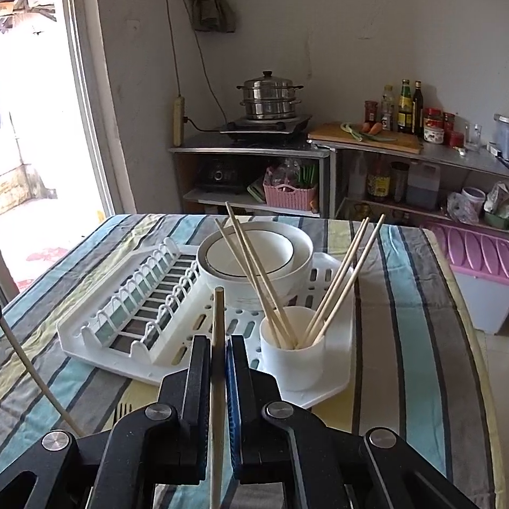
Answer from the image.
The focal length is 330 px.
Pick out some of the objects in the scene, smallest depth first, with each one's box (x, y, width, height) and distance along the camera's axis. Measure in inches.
- white plastic cup: [260, 306, 65, 85]; 11.8 in
- white bowl: [197, 221, 117, 89]; 14.9 in
- white dish rack: [57, 238, 297, 169]; 17.7 in
- white bowl: [206, 229, 88, 50]; 18.0 in
- white plastic cup: [462, 187, 24, 30]; 44.4 in
- dark glass bottle: [412, 81, 12, 58]; 45.6 in
- wooden cutting board: [308, 122, 114, 32]; 47.5 in
- dark glass bottle: [398, 79, 15, 54]; 48.3 in
- pink plastic basket: [263, 184, 55, 27]; 53.1 in

